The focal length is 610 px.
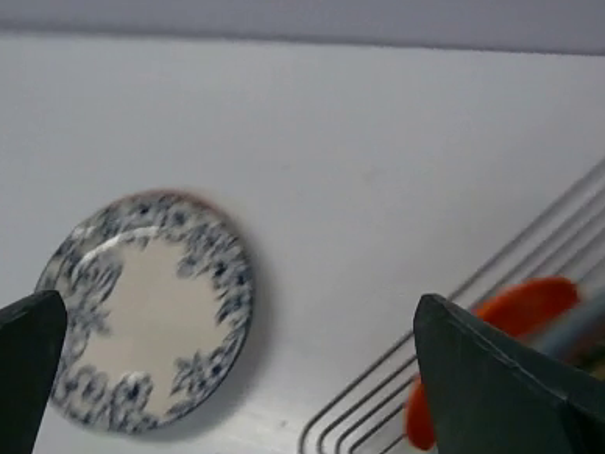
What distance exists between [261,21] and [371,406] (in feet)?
1.285

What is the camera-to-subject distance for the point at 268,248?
56.3 centimetres

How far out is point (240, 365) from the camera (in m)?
0.527

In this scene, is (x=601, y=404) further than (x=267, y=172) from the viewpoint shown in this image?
No

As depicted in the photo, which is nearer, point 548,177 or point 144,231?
point 548,177

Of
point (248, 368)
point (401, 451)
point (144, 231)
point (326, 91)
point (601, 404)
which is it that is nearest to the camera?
point (601, 404)

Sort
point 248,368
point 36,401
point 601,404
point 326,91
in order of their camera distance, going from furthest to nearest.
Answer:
point 326,91 → point 248,368 → point 36,401 → point 601,404

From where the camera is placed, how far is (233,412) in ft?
1.684

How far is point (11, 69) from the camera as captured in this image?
72.9 cm

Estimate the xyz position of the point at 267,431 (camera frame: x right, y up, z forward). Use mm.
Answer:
(-29, -168, 502)

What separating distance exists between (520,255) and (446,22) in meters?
0.221

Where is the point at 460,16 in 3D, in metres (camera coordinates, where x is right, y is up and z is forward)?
(0.141, 0.188, 0.556)

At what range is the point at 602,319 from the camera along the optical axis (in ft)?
0.958

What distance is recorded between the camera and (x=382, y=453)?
0.474 metres

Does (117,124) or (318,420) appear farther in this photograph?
(117,124)

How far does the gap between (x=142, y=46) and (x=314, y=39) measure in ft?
0.674

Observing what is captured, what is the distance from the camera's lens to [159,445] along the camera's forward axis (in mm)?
516

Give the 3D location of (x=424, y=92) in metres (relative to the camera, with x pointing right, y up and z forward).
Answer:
(0.115, 0.127, 0.588)

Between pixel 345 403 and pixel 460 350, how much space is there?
39.7 centimetres

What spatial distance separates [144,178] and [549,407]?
57.9 cm

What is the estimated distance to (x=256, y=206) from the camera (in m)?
0.583

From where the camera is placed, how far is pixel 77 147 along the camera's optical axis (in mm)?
659

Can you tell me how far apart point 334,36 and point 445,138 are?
158 mm
